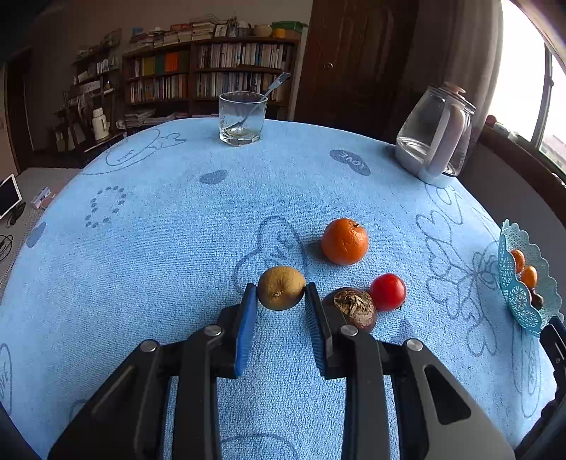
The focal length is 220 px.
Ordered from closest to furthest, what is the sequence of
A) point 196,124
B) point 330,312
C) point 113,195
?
point 330,312 → point 113,195 → point 196,124

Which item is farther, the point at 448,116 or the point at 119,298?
the point at 448,116

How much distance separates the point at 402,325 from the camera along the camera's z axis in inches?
5.58

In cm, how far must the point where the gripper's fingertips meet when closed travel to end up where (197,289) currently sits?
5.9

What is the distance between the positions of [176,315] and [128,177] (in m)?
0.190

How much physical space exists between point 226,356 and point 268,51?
178.4 cm

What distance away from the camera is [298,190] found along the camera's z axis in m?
0.236

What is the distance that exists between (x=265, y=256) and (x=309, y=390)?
4.13 inches

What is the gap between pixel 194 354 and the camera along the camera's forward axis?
0.203 feet

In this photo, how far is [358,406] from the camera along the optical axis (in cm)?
4.2

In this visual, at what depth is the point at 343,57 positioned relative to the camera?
126.1cm

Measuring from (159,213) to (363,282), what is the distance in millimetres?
193

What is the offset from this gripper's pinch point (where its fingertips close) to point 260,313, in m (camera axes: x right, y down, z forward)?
(-0.013, 0.019, 0.007)

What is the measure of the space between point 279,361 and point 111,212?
20.2 cm

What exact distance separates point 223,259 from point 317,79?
6.006 ft

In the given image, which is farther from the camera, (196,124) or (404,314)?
(196,124)

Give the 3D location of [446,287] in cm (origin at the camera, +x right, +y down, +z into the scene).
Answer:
(16.9, 5.5, 17.0)

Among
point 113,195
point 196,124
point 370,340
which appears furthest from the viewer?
point 196,124

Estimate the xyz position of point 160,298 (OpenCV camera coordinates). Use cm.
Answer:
(-8.3, 4.5, 13.0)

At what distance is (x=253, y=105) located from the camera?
0.271m

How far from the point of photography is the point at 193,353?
62mm

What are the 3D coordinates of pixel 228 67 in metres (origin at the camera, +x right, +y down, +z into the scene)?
(-0.404, -1.293, 1.293)

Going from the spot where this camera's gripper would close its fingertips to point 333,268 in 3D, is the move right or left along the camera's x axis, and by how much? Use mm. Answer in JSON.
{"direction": "right", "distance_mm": 43}

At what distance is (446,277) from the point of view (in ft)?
0.586

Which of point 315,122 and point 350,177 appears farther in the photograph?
point 315,122

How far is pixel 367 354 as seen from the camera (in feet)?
0.205

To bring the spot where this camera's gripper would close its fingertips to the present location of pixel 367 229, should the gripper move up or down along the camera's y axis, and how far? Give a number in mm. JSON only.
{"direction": "up", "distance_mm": 39}
